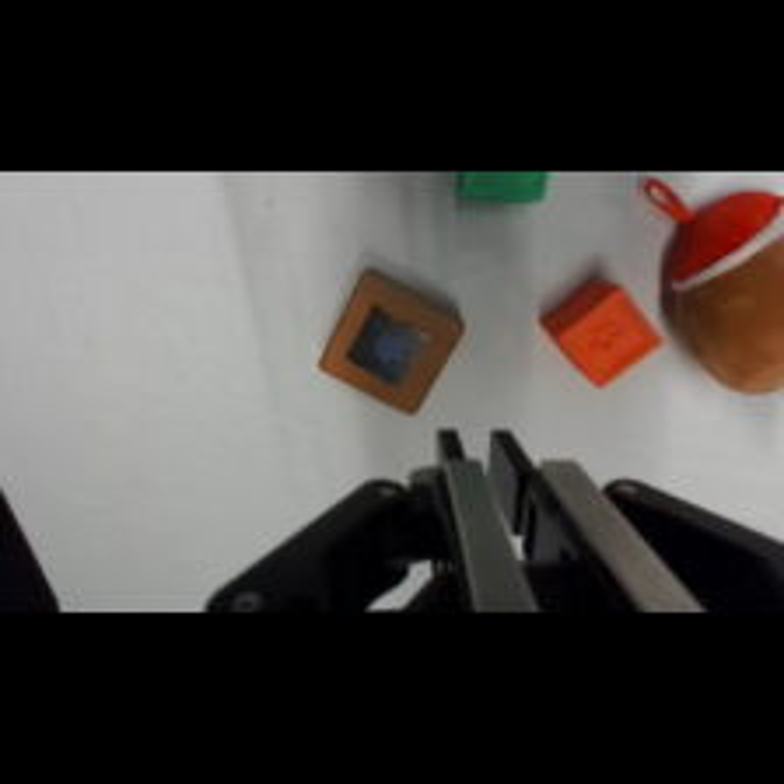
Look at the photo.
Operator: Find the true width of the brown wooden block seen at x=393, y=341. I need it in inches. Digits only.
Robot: 3.5
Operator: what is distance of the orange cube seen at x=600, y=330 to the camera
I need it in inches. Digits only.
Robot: 12.4
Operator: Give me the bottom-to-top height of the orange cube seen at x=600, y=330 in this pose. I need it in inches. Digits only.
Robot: 2.0
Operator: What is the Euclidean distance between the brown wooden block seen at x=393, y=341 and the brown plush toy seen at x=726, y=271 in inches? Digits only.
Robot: 9.4
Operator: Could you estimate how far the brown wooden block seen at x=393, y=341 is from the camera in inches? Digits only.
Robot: 13.2
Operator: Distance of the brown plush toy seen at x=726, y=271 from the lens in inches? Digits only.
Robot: 11.6
